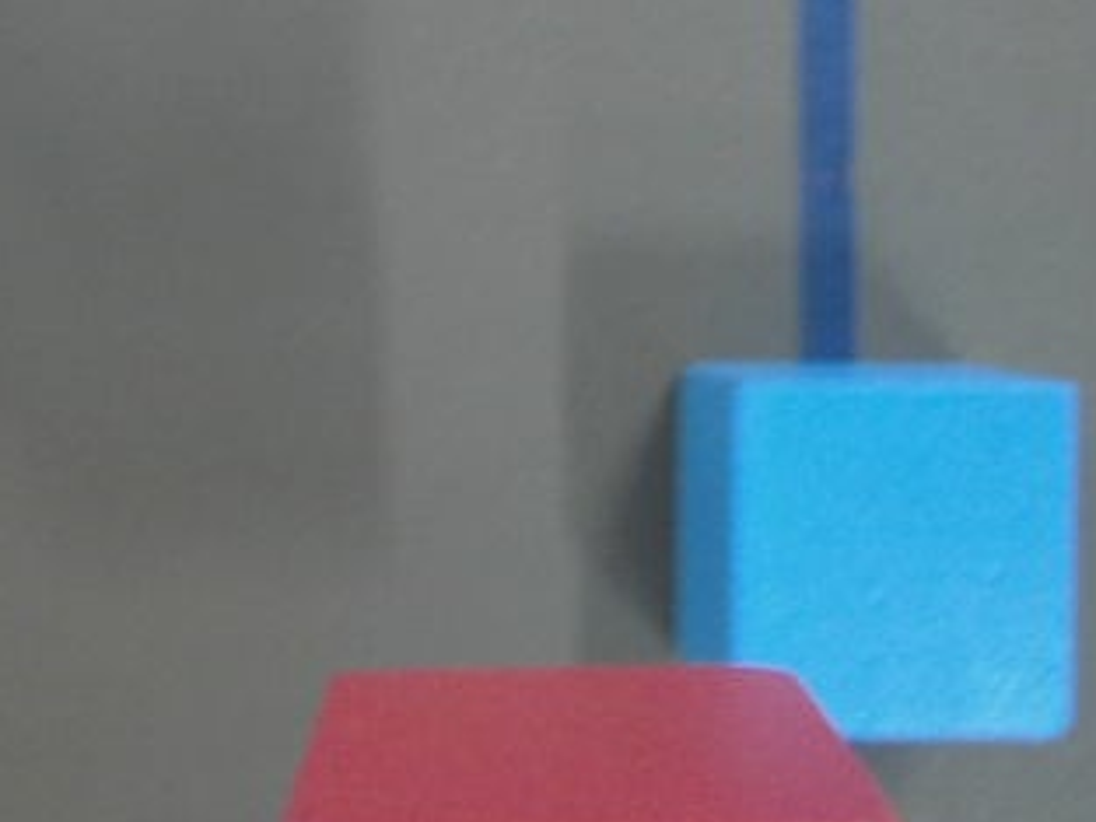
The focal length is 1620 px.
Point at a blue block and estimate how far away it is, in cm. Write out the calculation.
Position in the image: (877, 512)
Edge pixels: (877, 369), (877, 739)
Apparent size = 739 − 369 = 370 px
Real size ≈ 5.4 cm
Distance = focal length × real size / apparent size = 1620 × 5.4 / 370 = 23.6 cm
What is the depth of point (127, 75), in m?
0.29
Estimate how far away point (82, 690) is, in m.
0.29
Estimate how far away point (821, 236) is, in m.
0.29
